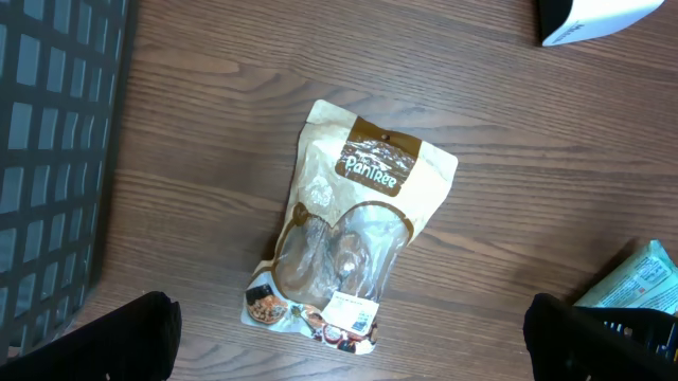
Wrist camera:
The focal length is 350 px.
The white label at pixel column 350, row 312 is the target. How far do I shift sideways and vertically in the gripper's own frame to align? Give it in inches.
Right: 0.4 in and down: 6.9 in
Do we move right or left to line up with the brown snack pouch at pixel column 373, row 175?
Right
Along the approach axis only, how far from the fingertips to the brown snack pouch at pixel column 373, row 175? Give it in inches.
Approximately 9.3 in
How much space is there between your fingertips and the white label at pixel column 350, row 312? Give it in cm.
Approximately 24.6 cm
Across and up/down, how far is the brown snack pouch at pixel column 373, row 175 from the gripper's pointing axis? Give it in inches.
Right: 1.3 in and down: 2.4 in
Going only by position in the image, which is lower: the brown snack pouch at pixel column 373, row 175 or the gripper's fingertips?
The gripper's fingertips
